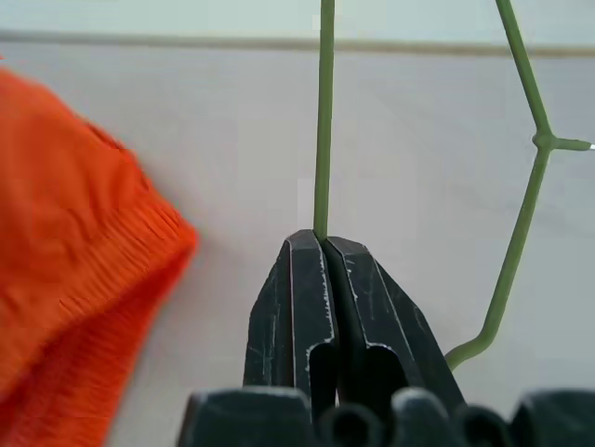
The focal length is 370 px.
Q: The point at (17, 305) and the point at (340, 345): which of them is farther from the lens?
A: the point at (17, 305)
Q: Find the distance between the point at (22, 304) and the camera. (Unit: meters)
A: about 0.132 m
Q: Tell me the distance from the camera to the point at (316, 277). (Unit: meters)
A: about 0.070 m
